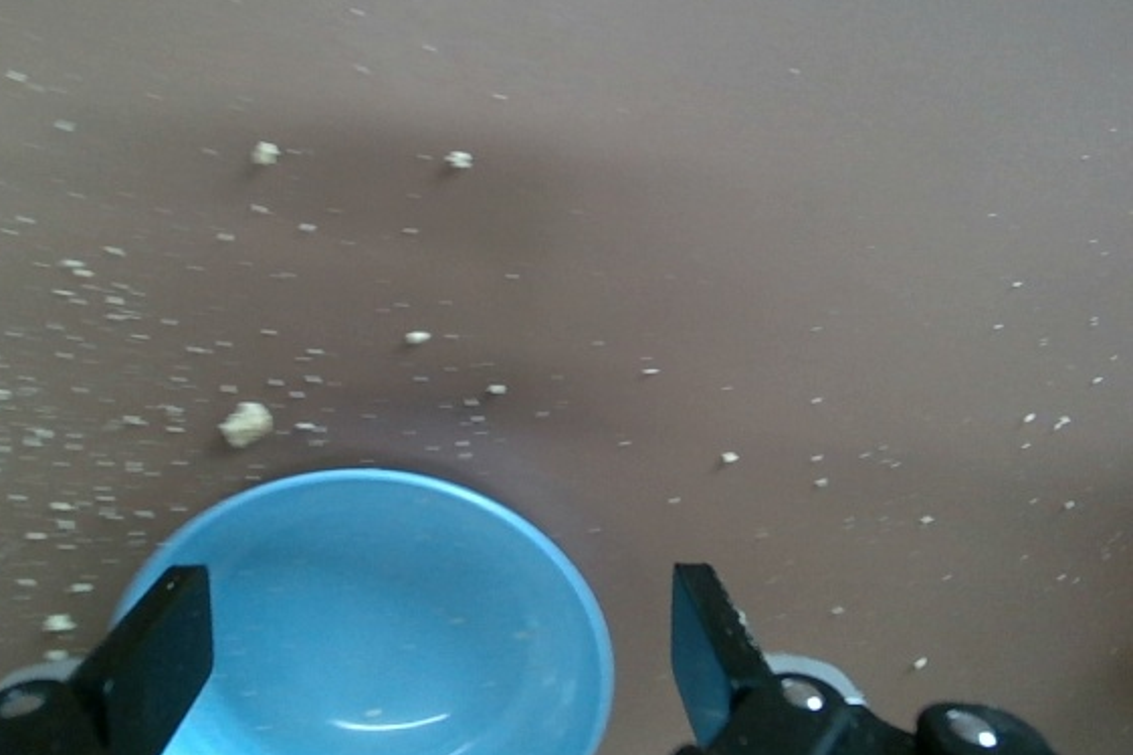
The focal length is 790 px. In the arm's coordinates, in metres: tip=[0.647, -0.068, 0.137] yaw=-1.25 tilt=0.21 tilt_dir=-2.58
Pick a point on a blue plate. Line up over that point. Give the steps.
Blue plate: pixel (398, 620)
Spot straight below the gripper: (445, 340)
Gap right in the picture ≈ -0.025 m
Gap up in the picture ≈ -0.121 m
Picture right, in the arm's axes = (cos(yaw), sin(yaw)) = (cos(-1.25), sin(-1.25)) = (0.315, -0.949)
Picture up, in the arm's axes = (-sin(yaw), cos(yaw)) = (0.949, 0.315)
Move = gap right × picture right + gap up × picture up = -0.025 × (0.315, -0.949) + (-0.121) × (0.949, 0.315) = (-0.123, -0.014) m
Target = tip + move = (0.647, -0.068) + (-0.123, -0.014) = (0.524, -0.082) m
Length of the move = √((-0.123)² + (-0.014)²) = 0.124 m
Lined up to begin with (within 0.02 m)? 0.124 ≥ 0.02, so no
